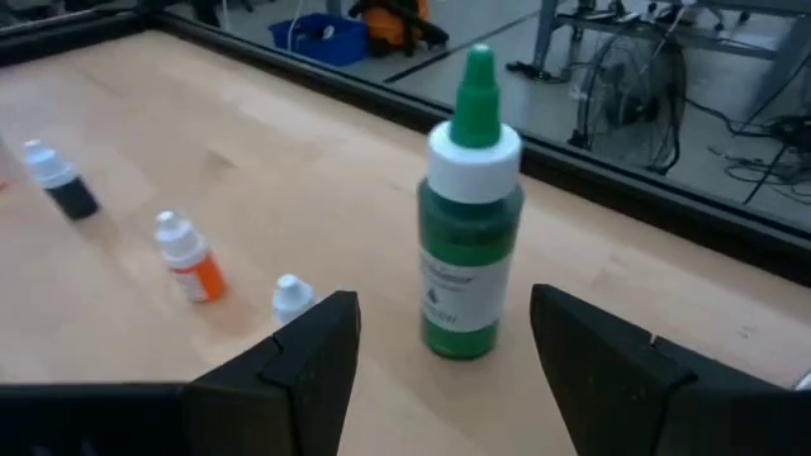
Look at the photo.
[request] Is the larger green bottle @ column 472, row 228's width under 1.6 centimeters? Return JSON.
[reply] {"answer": false}
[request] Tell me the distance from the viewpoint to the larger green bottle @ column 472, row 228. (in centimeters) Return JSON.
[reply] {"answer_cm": 13}
